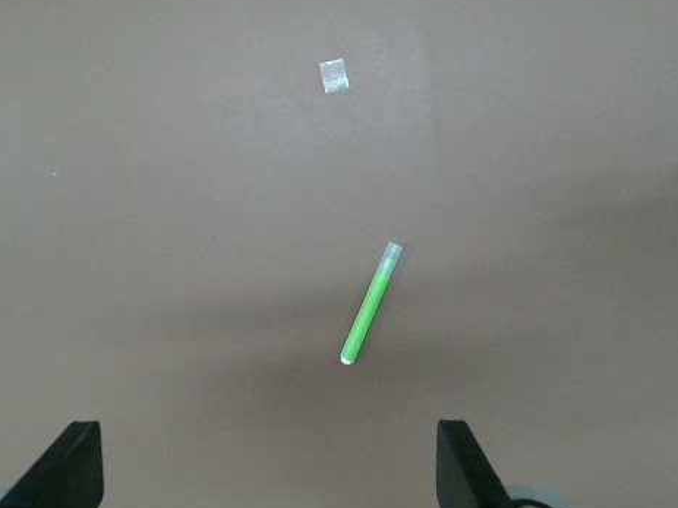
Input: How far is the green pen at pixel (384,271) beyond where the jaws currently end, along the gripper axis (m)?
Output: 0.405
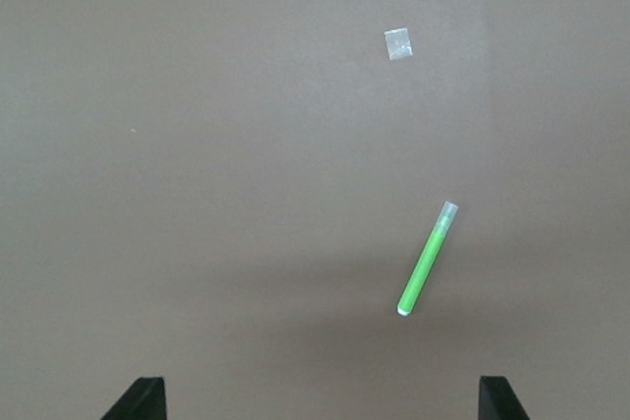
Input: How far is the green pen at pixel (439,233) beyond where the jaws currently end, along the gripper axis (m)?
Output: 0.403
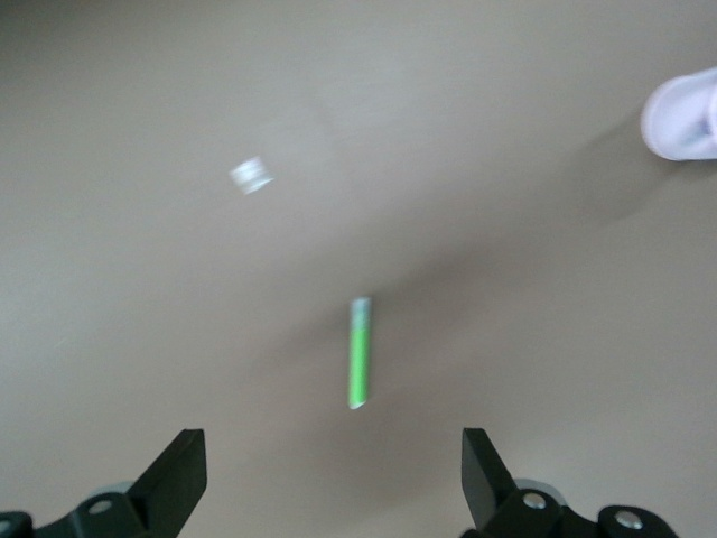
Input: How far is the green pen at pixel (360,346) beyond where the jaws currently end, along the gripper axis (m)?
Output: 0.333
